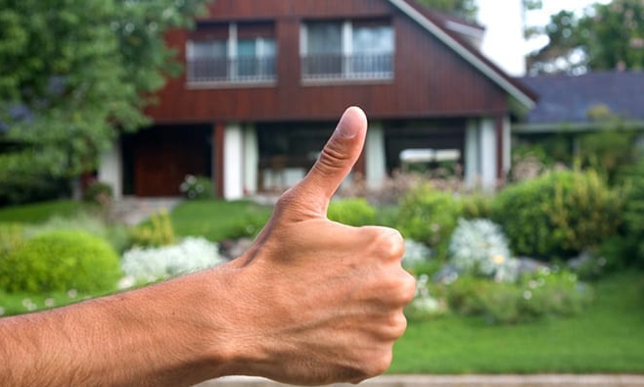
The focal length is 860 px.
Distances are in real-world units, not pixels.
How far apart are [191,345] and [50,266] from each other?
9394mm

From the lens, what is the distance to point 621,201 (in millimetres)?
11929

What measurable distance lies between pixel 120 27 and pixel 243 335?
16869mm

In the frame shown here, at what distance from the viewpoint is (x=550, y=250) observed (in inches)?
474

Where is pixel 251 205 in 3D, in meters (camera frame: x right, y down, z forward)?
(-1.69, 0.28, 20.42)

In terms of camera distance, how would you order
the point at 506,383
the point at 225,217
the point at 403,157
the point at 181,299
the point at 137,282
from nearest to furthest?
1. the point at 181,299
2. the point at 506,383
3. the point at 137,282
4. the point at 225,217
5. the point at 403,157

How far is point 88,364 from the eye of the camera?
1.60m

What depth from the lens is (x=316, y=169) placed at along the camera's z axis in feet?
5.70

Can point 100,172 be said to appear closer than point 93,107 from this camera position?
No

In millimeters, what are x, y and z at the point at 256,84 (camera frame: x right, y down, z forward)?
(-1734, -2897, 22832)

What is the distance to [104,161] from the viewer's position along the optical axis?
24810 mm

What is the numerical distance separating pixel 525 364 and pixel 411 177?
9.82 meters

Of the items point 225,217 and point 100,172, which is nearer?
point 225,217

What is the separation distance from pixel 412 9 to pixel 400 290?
64.6ft

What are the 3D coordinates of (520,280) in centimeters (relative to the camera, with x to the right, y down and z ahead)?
(248, 109, 1072)

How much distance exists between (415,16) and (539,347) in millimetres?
13627

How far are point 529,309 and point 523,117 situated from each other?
16249mm

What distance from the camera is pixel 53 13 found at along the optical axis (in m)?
14.7

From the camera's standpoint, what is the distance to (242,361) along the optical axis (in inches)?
66.0

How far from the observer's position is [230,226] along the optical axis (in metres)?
14.9

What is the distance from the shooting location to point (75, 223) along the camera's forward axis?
44.6 ft

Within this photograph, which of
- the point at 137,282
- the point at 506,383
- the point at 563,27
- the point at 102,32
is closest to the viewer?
the point at 506,383

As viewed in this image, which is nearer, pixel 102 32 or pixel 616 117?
pixel 102 32
